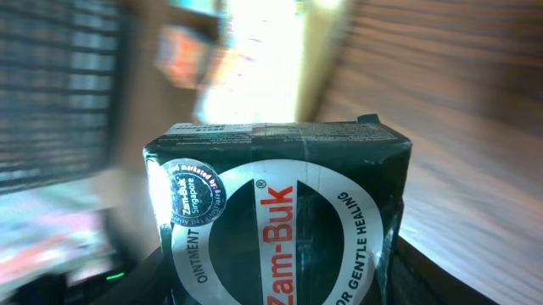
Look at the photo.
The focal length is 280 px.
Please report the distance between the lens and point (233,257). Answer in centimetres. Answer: Looks like 6.9 cm.
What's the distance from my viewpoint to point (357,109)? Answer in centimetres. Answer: I'd say 19.1 cm.
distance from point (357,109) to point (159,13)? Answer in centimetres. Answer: Close to 37.6 cm.
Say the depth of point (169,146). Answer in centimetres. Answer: About 6.3 cm from the camera.
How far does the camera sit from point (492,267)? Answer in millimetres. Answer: I'd say 139 mm.
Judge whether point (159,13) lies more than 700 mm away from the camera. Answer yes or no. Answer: No
